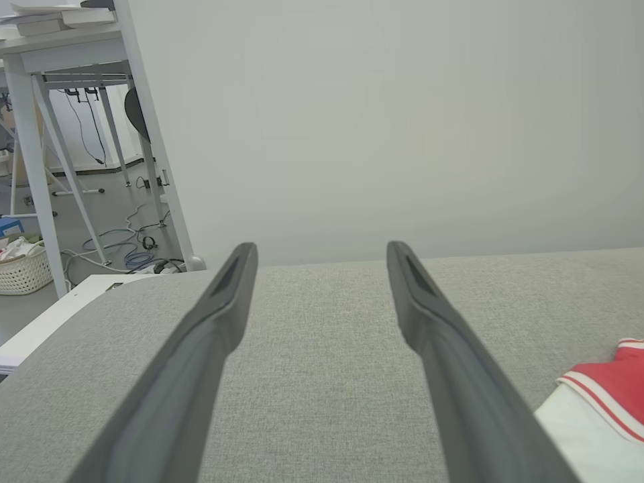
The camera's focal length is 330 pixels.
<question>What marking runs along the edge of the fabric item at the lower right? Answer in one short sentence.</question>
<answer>It has red and white stripes along its edge.</answer>
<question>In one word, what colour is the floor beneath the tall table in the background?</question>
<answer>Grey</answer>
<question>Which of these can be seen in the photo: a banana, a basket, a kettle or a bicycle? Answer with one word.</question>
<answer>Basket</answer>
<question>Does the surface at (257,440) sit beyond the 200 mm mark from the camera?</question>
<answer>yes</answer>
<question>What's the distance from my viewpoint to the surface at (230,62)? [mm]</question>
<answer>approximately 559 mm</answer>
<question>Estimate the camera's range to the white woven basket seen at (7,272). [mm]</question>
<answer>approximately 1074 mm</answer>
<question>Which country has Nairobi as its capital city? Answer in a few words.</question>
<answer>Kenya, in East Africa</answer>
